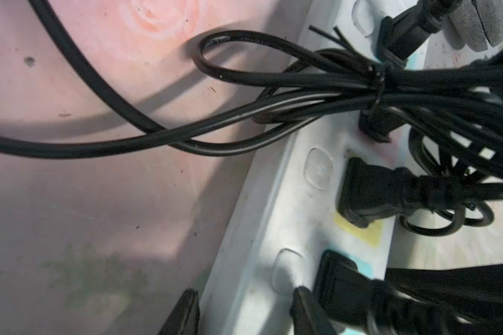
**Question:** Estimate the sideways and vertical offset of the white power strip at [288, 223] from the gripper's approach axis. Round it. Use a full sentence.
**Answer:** Aligning the claw with the white power strip at [288, 223] in the gripper's own frame takes 2 cm to the right and 2 cm up.

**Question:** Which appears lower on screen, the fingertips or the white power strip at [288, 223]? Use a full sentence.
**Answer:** In the picture, the fingertips appear lower than the white power strip at [288, 223].

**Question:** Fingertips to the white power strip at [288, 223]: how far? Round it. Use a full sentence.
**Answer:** The distance separating the white power strip at [288, 223] from the fingertips is 3 cm.

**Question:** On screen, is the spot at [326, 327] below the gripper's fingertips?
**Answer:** Yes.

